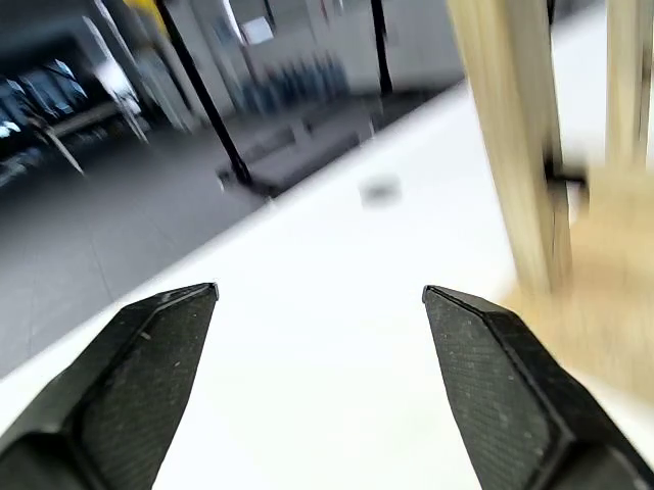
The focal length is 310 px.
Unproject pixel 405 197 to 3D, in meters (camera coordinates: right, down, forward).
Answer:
(0.105, -0.094, 0.415)

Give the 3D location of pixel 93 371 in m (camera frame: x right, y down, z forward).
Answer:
(-0.040, 0.018, 0.053)

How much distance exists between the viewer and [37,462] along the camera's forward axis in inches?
1.68

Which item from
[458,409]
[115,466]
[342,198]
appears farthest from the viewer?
[342,198]

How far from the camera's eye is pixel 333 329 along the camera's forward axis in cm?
28.3

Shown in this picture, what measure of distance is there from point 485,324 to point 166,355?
71mm

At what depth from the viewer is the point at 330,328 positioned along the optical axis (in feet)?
0.93

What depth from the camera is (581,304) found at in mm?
224

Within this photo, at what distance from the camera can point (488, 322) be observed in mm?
67

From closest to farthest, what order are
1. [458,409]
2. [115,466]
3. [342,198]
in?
[115,466] < [458,409] < [342,198]

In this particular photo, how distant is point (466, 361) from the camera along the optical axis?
0.244 feet

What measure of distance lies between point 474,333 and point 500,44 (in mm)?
125

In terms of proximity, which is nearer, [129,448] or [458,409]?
[129,448]

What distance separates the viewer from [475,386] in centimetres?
7.0

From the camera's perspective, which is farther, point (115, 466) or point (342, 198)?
point (342, 198)

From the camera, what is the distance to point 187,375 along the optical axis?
8.0cm

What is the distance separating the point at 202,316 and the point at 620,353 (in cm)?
24.8

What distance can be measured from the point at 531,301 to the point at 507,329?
0.21 m

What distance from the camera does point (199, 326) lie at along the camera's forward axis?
88 mm

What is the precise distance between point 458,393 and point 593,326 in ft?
0.65

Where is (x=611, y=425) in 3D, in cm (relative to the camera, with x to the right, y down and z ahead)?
(4.6, 2.5, 4.9)

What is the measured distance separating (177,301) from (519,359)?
3.00 inches

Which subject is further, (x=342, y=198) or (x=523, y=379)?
(x=342, y=198)
